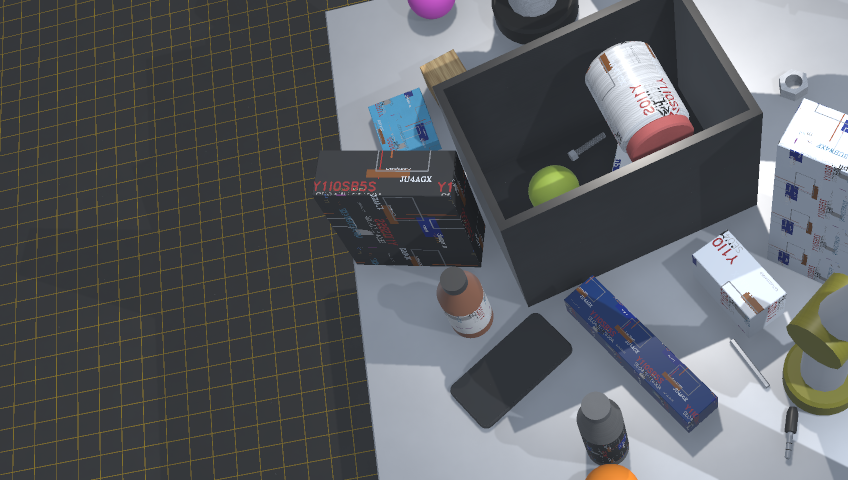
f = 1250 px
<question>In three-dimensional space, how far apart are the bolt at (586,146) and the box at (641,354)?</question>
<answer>1.0 feet</answer>
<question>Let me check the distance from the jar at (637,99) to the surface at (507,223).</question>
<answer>0.6 feet</answer>
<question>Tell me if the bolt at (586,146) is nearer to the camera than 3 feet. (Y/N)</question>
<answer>N</answer>
